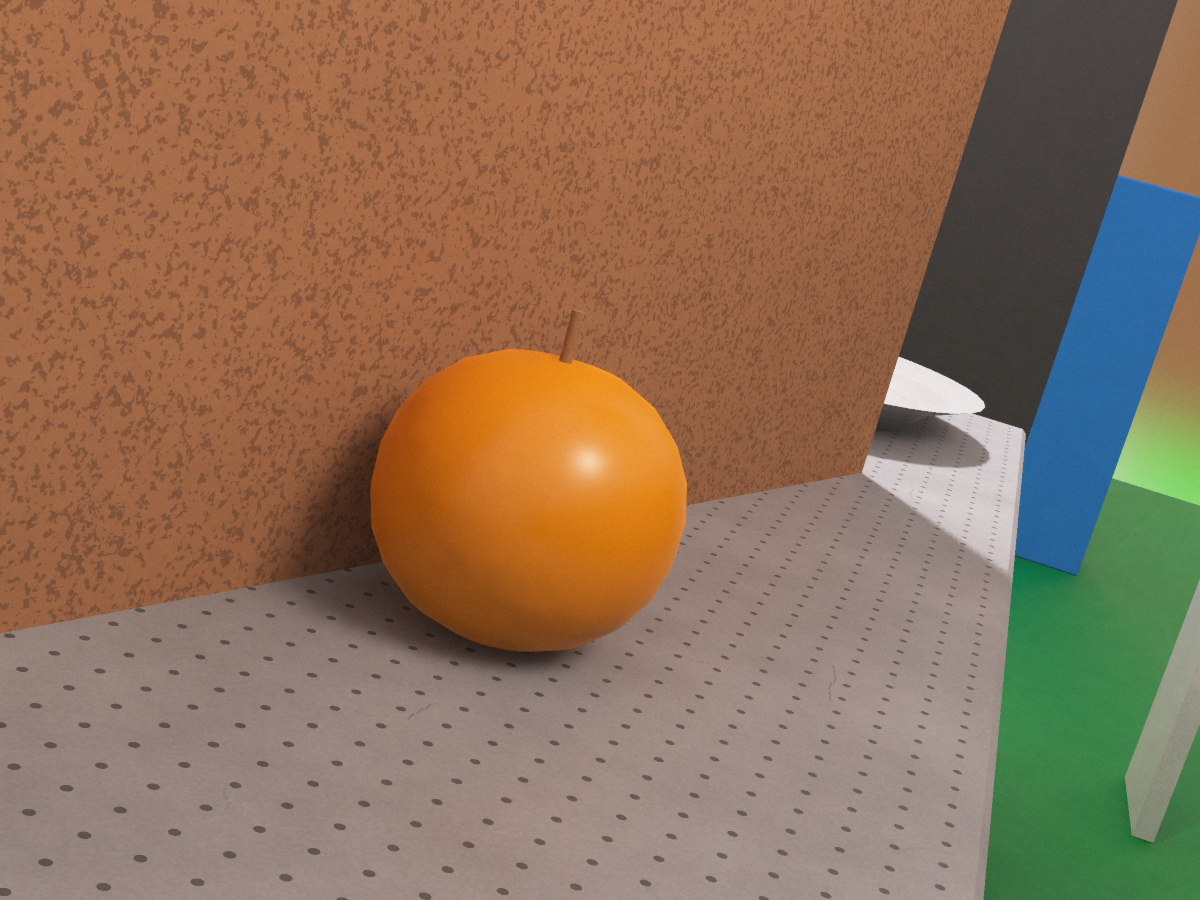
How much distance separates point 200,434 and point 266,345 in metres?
0.020

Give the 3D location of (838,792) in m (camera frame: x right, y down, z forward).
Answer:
(0.043, 0.062, 0.286)

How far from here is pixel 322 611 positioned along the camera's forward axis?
30.4cm

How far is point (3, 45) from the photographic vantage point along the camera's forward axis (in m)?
0.223

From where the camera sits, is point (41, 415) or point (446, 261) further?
point (446, 261)

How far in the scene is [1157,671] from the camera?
118.32 inches

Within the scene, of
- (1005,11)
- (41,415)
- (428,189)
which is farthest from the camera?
(1005,11)

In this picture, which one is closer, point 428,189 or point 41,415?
point 41,415

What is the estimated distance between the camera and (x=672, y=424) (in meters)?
0.420

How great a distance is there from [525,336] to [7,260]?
5.33 inches

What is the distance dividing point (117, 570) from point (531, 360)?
84mm

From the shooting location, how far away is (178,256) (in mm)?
263

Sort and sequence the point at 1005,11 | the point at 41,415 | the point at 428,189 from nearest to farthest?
the point at 41,415
the point at 428,189
the point at 1005,11

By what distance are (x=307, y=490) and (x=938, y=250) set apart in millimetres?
662

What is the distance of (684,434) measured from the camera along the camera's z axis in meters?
0.427

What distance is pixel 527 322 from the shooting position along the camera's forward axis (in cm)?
35.0

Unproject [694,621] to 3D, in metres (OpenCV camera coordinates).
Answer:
(0.021, 0.038, 0.353)

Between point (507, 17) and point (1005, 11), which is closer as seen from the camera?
point (507, 17)

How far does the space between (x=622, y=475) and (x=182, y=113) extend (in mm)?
97

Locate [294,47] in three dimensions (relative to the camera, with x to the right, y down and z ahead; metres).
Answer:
(-0.051, -0.068, 0.267)

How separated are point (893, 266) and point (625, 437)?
9.21 inches

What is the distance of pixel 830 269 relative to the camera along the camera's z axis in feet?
1.521

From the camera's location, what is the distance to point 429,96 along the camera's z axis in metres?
0.298
